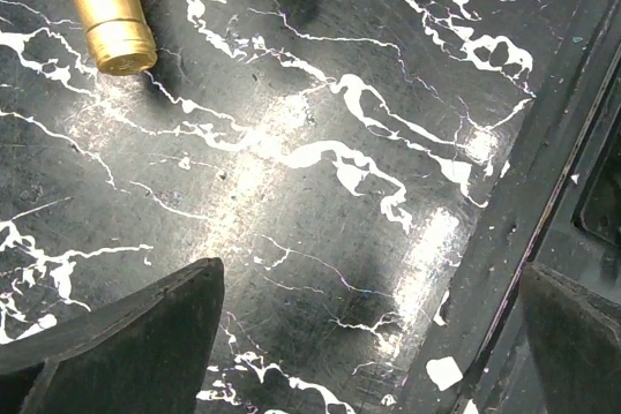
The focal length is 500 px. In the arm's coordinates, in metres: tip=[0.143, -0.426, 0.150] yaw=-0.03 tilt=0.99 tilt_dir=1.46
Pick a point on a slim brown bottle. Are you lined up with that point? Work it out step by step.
Slim brown bottle: pixel (116, 30)
Spot straight below the gripper: (342, 271)
Error right in the image ≈ -0.107 m
Error up in the image ≈ 0.109 m
Image right, in the arm's axes = (cos(yaw), sin(yaw)) = (cos(-0.03), sin(-0.03)) = (1.000, -0.030)
Image up, in the arm's axes = (-sin(yaw), cos(yaw)) = (0.030, 1.000)
Move = error right * image right + error up * image up = -0.107 * (1.000, -0.030) + 0.109 * (0.030, 1.000) = (-0.104, 0.112) m
Target = tip + move = (0.143, -0.426) + (-0.104, 0.112) = (0.039, -0.314) m
Length of the move = sqrt((-0.104)^2 + 0.112^2) = 0.153 m
Lined up (within 0.02 m)? 0.153 >= 0.02, so no
